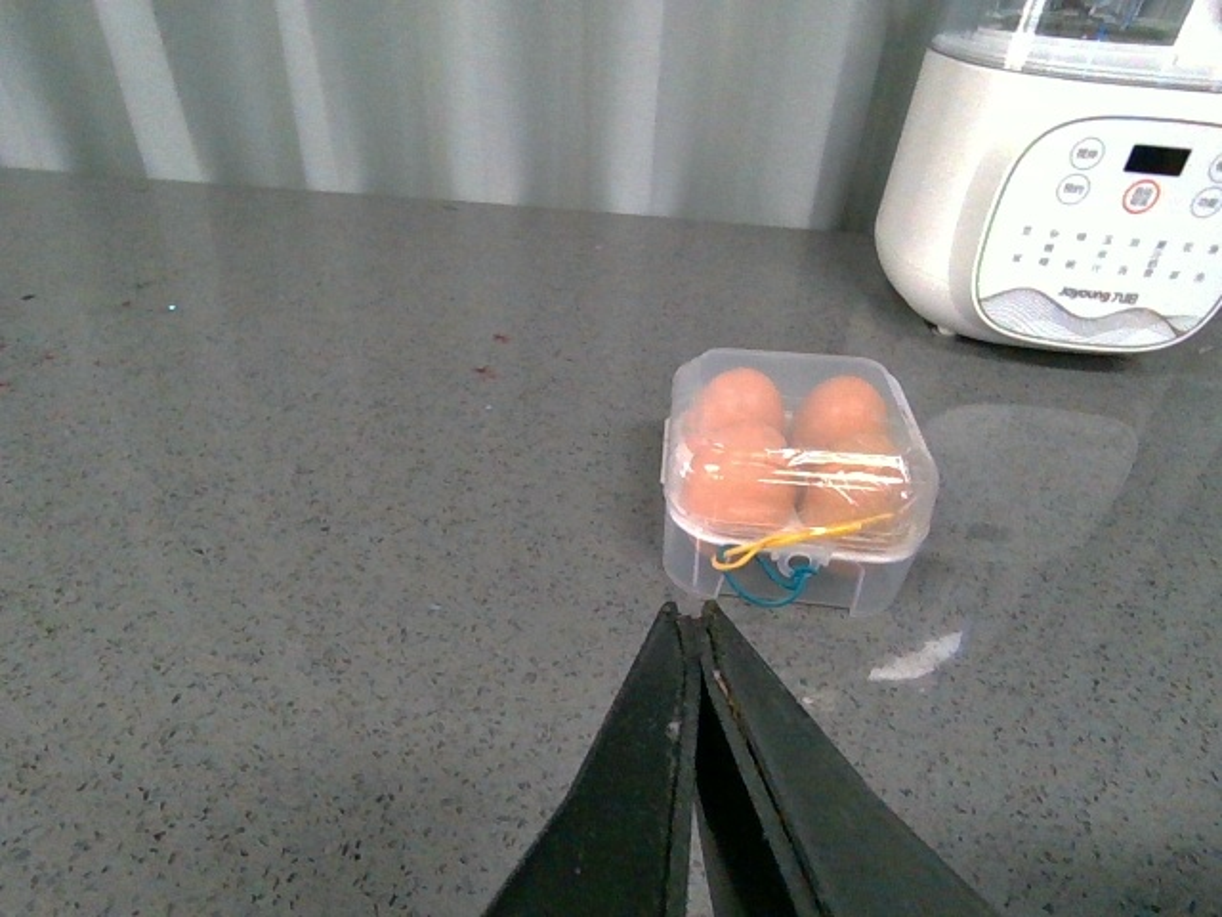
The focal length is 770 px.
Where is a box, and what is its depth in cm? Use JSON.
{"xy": [799, 472], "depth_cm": 27.4}
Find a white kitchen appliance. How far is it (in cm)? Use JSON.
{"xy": [1051, 218], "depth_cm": 43.1}
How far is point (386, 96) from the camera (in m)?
0.675
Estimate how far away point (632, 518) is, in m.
0.335
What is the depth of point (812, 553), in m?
0.272
